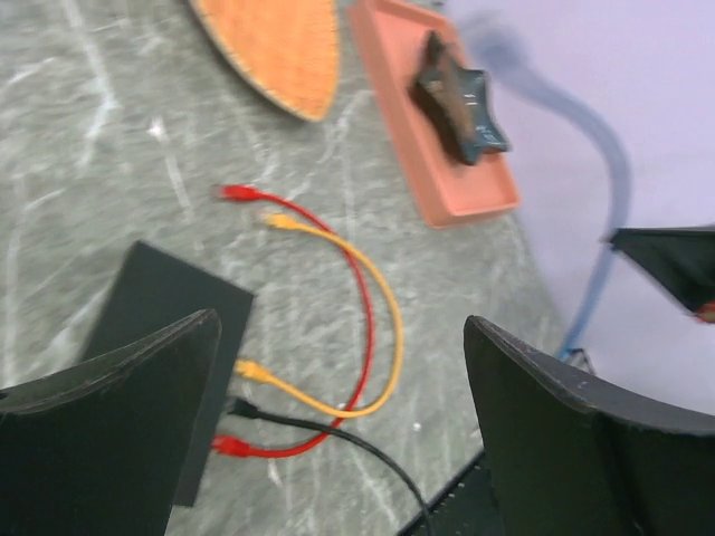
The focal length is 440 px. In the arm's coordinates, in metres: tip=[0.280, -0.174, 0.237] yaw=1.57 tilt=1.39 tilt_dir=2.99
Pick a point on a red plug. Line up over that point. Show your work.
Red plug: pixel (235, 192)
Where the gripper would land: (139, 398)
Offset right in the picture: about 0.036 m
Offset up in the picture: about 0.181 m
Picture right, in the arm's axes = (cos(yaw), sin(yaw)) = (cos(1.57), sin(1.57)) = (0.001, 1.000)
Picture up, in the arm's axes = (-sin(yaw), cos(yaw)) = (-1.000, 0.001)
Move = offset right * picture right + offset up * picture up = 0.036 * (0.001, 1.000) + 0.181 * (-1.000, 0.001) = (-0.181, 0.036) m
Goal = tip + move = (0.280, -0.174) + (-0.181, 0.036) = (0.099, -0.138) m
Length of the move = sqrt((-0.181)^2 + 0.036^2) = 0.185 m
Lined up before the move (within 0.02 m)? 0.185 >= 0.02, so no
